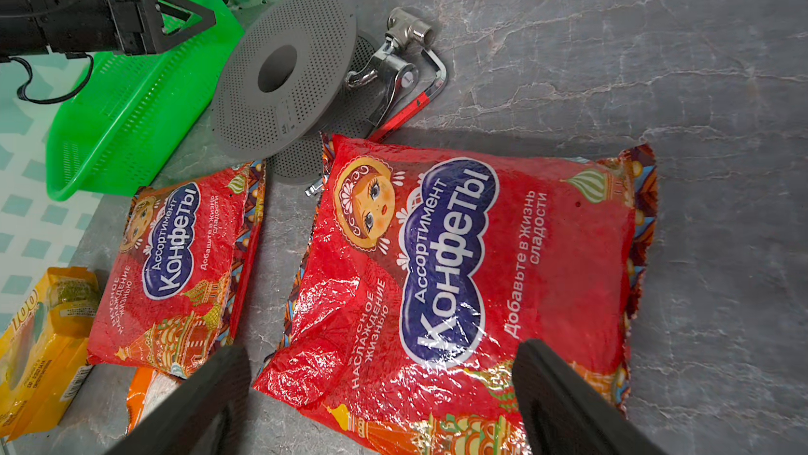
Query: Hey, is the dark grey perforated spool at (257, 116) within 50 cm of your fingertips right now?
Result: yes
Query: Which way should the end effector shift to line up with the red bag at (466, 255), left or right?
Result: right
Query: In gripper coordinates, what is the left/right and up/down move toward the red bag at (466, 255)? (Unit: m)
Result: 0.049 right, then 0.031 down
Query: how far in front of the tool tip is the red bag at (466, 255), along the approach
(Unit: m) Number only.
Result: 0.092
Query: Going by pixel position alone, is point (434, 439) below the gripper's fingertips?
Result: yes
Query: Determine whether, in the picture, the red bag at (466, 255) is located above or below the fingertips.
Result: above
